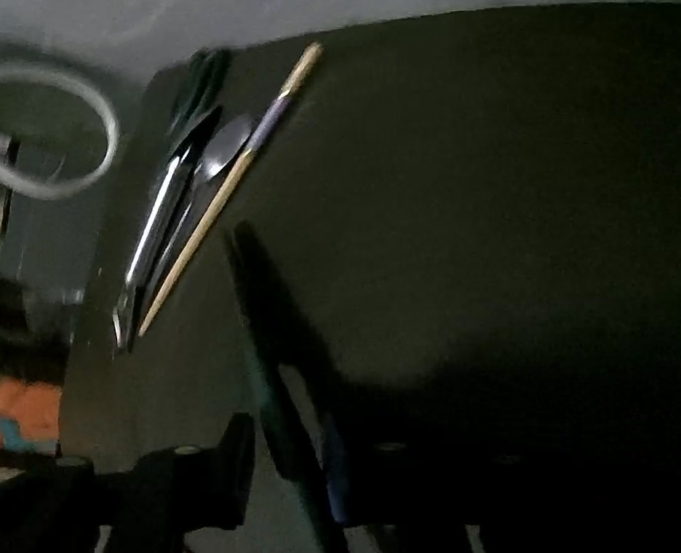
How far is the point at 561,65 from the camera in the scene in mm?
129

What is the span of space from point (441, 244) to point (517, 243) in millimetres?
28

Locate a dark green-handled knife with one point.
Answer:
[273,373]

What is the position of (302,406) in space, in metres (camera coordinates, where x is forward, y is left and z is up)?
(0.186, 0.013, -0.046)

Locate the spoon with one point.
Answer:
(227, 147)

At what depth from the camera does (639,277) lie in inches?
4.08

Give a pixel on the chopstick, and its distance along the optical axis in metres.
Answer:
(231, 188), 0.289 metres

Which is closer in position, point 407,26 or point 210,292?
point 407,26

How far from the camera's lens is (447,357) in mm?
146

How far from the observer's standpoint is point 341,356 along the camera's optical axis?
182 mm

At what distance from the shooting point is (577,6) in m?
0.126

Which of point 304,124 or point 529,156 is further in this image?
point 304,124

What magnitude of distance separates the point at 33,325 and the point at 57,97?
128.5 cm

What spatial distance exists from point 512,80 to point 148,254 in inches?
12.14

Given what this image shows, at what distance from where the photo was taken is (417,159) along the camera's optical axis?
17.2cm

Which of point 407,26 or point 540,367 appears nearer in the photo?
point 540,367

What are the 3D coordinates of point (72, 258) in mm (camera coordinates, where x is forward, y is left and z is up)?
(1160, 629, 47)

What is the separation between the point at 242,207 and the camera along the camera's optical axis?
0.275 metres

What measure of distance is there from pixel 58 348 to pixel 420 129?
1.819m

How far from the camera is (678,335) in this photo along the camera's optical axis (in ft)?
0.308

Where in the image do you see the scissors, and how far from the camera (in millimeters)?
(198, 83), 380 millimeters
